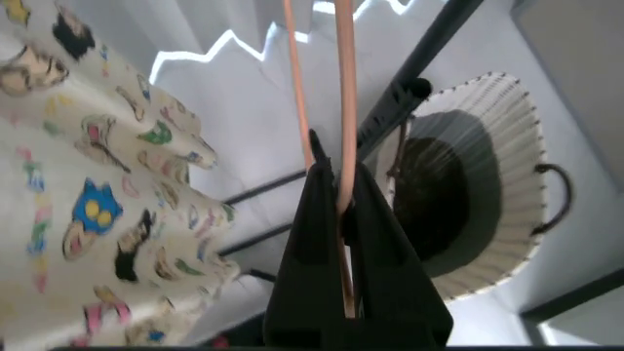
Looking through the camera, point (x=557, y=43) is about 45.2 in away.
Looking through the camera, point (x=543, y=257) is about 43.0 in away.
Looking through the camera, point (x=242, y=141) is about 42.1 in away.
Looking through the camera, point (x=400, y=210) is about 40.3 in away.
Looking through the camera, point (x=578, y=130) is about 46.5 in away.
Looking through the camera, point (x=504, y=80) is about 27.7 in away.
